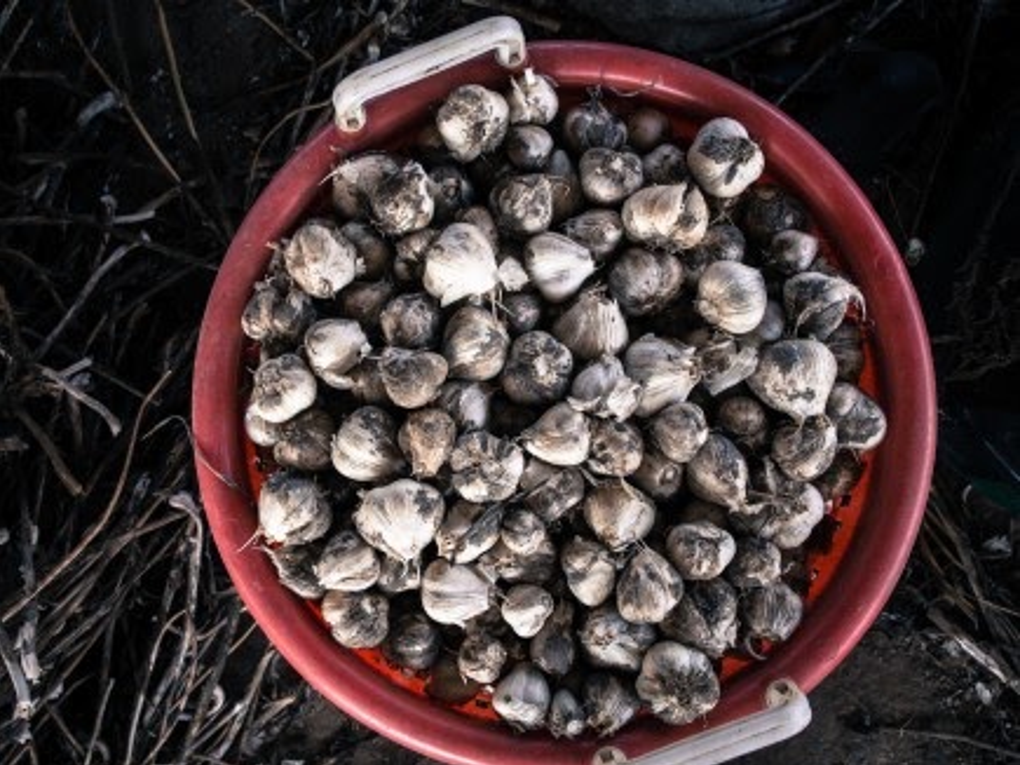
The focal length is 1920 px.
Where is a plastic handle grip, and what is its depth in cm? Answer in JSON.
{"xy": [425, 66], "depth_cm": 113.8}
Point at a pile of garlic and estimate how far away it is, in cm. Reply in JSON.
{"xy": [556, 409], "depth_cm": 112.0}
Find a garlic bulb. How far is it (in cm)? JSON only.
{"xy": [667, 217], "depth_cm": 113.2}
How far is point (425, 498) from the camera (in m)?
1.12
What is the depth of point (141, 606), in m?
1.41
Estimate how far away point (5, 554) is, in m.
1.37
